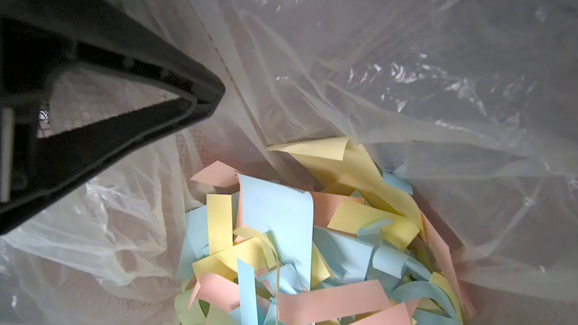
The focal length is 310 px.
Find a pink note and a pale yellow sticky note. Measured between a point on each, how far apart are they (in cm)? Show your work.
Pink note: pixel (357, 298), depth: about 18.2 cm
Pale yellow sticky note: pixel (354, 215), depth: about 18.4 cm
Difference in the image plane: about 4.5 cm
Depth difference = 18.4 - 18.2 = 0.2 cm
Total distance = sqrt(difference in the image plane^2 + depth difference^2) = sqrt(4.5^2 + 0.2^2) = 4.5 cm
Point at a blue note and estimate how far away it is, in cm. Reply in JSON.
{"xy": [277, 211], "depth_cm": 18.5}
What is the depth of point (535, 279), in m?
0.104
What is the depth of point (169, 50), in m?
0.084
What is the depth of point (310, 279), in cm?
18.1
